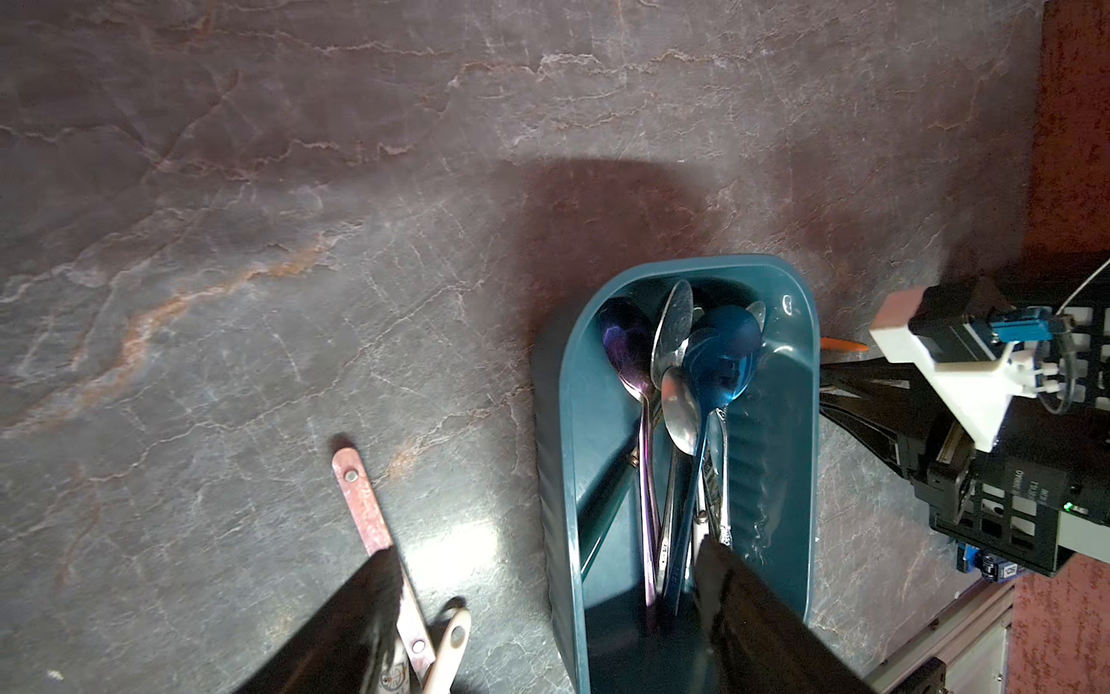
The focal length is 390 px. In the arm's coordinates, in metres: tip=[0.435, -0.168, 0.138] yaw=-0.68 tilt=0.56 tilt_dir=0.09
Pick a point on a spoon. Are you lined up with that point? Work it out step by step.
Spoon: at (626, 326)
Where the gripper would land: (455, 426)
Gap right in the image: about 0.099 m
Gap up in the image: about 0.048 m
Image right, in the arm's axes = (cos(yaw), sin(yaw)) = (cos(-0.68), sin(-0.68)) = (0.778, -0.629)
Image up, in the arm's axes = (-sin(yaw), cos(yaw)) = (0.629, 0.778)
Move = gap right * image right + gap up * image up = 0.099 * (0.778, -0.629) + 0.048 * (0.629, 0.778) = (0.107, -0.025) m
Target = tip + move = (0.435, -0.168) + (0.107, -0.025) = (0.542, -0.193) m
Distance to move = sqrt(0.107^2 + (-0.025)^2) = 0.110 m
Lined up (within 0.02 m)? 0.110 >= 0.02, so no
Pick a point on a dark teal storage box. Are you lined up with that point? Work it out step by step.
Dark teal storage box: at (587, 413)
Where the gripper would land: (455, 426)
Gap right in the image: about 0.079 m
Gap up in the image: about -0.001 m
Image right, in the arm's axes = (cos(yaw), sin(yaw)) = (cos(-0.68), sin(-0.68)) = (0.778, -0.629)
Image up, in the arm's axes = (-sin(yaw), cos(yaw)) = (0.629, 0.778)
Move = gap right * image right + gap up * image up = 0.079 * (0.778, -0.629) + (-0.001) * (0.629, 0.778) = (0.061, -0.050) m
Target = tip + move = (0.435, -0.168) + (0.061, -0.050) = (0.496, -0.218) m
Distance to move = sqrt(0.061^2 + (-0.050)^2) = 0.079 m
Lined up (within 0.02 m)? 0.079 >= 0.02, so no
